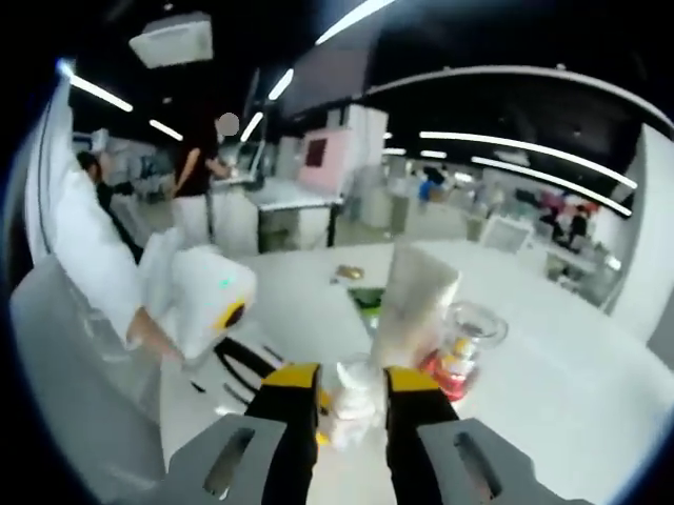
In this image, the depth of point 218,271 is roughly 4.8 inches.
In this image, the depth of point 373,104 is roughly 136.1 inches.
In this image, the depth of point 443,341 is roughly 4.7 inches.
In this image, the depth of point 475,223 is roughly 91.8 inches.
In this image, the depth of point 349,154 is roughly 25.6 inches.
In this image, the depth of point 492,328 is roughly 4.1 inches.
